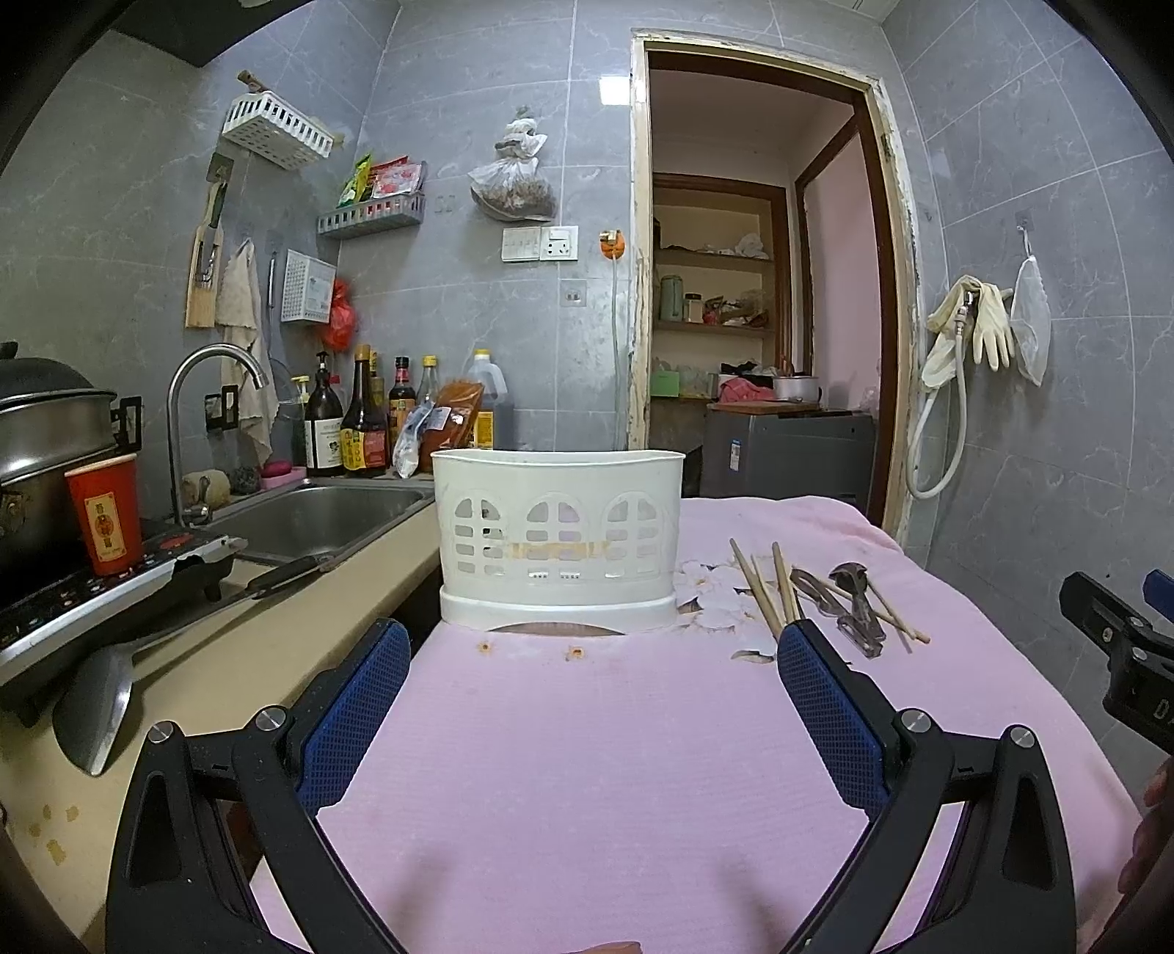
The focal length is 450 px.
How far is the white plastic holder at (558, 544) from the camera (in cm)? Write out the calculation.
Real size ≈ 17.8 cm
Opposite edges: (440, 537), (677, 540)
Size in the image = √((677 - 440)² + (540 - 537)²) = 237 px
Distance = focal length × real size / size in the image = 450 × 17.8 / 237 = 33.8 cm
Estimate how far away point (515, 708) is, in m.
0.236
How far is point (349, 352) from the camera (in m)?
0.962
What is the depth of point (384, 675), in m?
0.093
